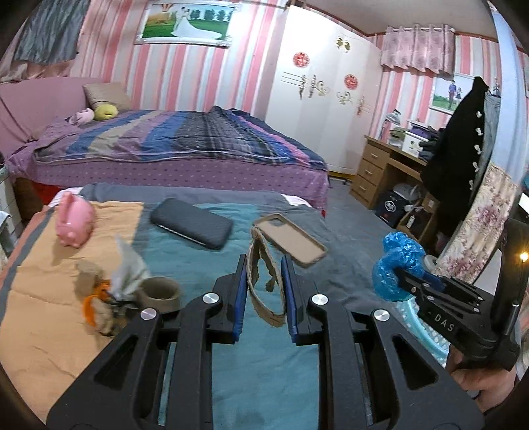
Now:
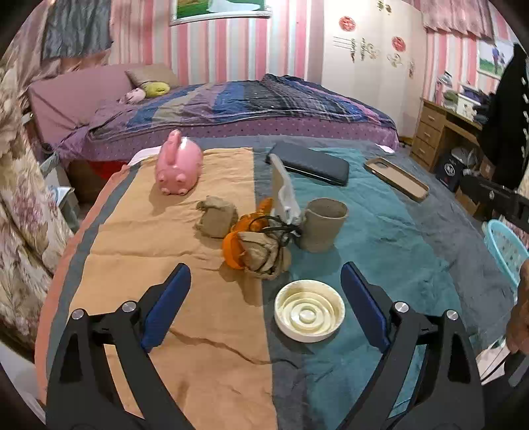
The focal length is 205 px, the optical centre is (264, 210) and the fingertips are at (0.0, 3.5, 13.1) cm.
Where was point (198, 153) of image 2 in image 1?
[88, 211]
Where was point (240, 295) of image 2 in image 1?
[94, 347]
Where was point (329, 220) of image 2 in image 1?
[155, 300]
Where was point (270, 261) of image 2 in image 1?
[108, 327]
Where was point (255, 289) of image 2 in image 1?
[104, 345]
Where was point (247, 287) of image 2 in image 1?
[100, 341]
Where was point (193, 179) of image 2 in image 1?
[82, 236]
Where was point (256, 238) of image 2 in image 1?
[99, 306]
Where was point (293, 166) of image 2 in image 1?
[170, 228]
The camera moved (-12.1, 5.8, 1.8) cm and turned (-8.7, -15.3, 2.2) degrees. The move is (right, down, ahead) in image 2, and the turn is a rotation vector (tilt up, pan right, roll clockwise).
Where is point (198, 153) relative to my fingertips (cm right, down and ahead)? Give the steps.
Same point in image 1: (88, 211)
Lens distortion: too large to triangulate
Estimated depth ≈ 30.2 cm
Right of the camera ≈ -10.4 cm
Down from the camera ≈ -9.0 cm
Offset = (right, down, depth) - fingertips = (-10.4, -9.0, 30.2) - (0.0, 3.5, 13.1) = (-10.4, -12.5, 17.1) cm
Between the fingers? no
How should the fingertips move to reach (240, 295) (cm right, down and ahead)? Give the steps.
Same point in image 1: (94, 347)
Lens distortion: too large to triangulate
Estimated depth ≈ 17.7 cm
Right of the camera ≈ -2.2 cm
Down from the camera ≈ 7.8 cm
Offset = (right, down, depth) - fingertips = (-2.2, 7.8, 17.7) - (0.0, 3.5, 13.1) = (-2.2, 4.3, 4.6) cm
Between the fingers? no
